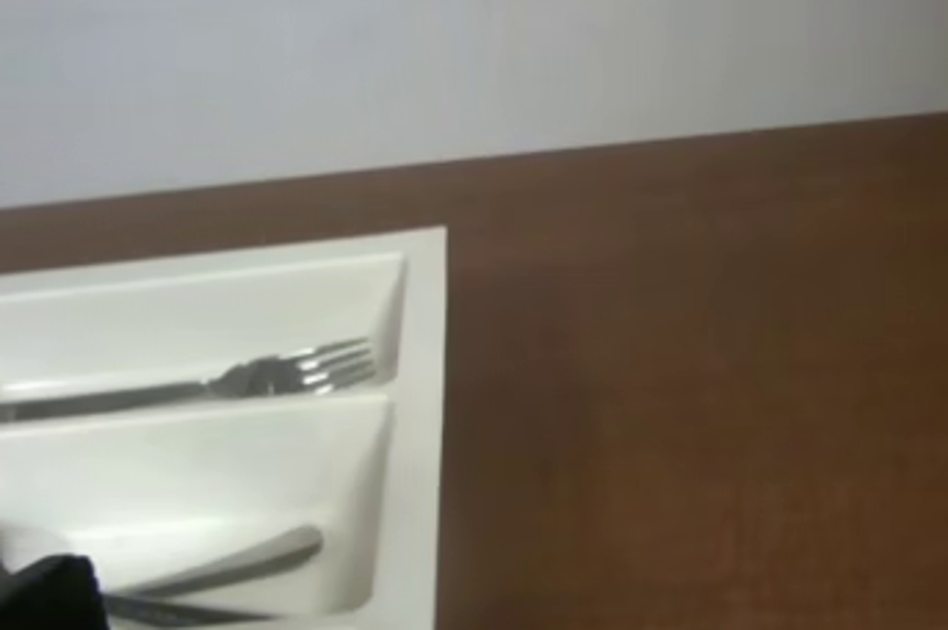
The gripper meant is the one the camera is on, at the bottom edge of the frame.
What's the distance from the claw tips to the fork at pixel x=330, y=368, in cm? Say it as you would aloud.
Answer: thirty-four centimetres
